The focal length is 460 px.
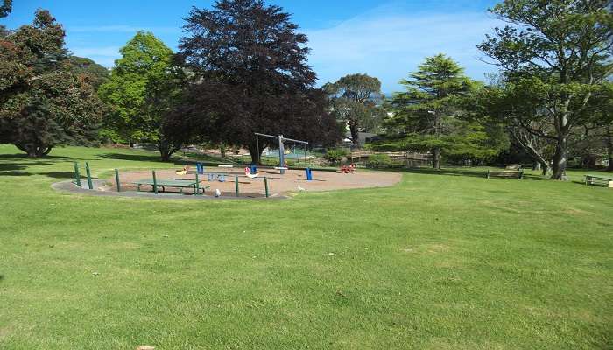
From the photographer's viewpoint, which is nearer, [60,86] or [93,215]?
[93,215]

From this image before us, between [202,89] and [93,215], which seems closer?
[93,215]

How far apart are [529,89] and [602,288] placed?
1034 inches

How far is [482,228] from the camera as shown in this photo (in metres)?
11.0

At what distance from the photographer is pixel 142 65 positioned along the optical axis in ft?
138

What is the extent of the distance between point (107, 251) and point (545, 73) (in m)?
33.2

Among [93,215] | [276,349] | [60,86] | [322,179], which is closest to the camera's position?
[276,349]

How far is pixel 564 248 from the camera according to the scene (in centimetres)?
898

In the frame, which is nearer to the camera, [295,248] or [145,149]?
[295,248]

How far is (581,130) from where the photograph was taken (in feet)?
140

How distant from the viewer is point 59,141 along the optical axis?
1475 inches

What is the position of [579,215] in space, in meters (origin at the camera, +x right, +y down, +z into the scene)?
(8.35, 1.25, 14.06)

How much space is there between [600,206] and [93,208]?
1716 centimetres

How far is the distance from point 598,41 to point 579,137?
1048 centimetres

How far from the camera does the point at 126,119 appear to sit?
40219 millimetres

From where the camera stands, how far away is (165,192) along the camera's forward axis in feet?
58.2

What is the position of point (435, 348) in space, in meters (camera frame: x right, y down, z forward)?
(1.25, 1.68, 4.45)

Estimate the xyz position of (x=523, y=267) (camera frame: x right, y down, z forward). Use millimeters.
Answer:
(3452, 1472, 7320)

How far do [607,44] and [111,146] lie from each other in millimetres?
66334

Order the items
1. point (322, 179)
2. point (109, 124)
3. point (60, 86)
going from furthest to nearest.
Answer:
1. point (109, 124)
2. point (322, 179)
3. point (60, 86)

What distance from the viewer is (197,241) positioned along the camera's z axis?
905 centimetres

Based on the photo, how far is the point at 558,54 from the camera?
3178cm

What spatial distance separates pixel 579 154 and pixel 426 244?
52525mm
